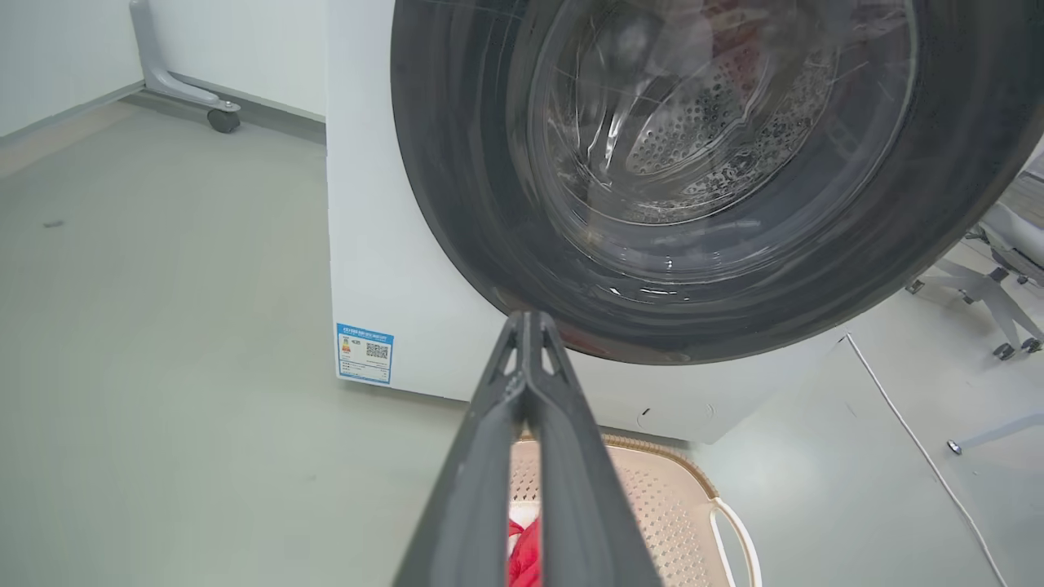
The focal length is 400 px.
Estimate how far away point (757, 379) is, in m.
0.526
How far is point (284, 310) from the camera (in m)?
0.606
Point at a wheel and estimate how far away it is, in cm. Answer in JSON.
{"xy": [223, 119], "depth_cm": 86.6}
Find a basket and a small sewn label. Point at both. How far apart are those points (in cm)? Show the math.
Basket: pixel (672, 496), depth ≈ 47.7 cm
Small sewn label: pixel (364, 345), depth ≈ 49.6 cm
Offset across the image ≈ 41.9 cm
Depth offset = 49.6 - 47.7 = 1.9 cm
Straight-line distance = sqrt(offset across the image^2 + depth offset^2) = sqrt(41.9^2 + 1.9^2) = 41.9 cm
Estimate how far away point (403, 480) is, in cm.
50.5
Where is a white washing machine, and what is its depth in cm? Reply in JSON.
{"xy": [679, 172], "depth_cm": 37.7}
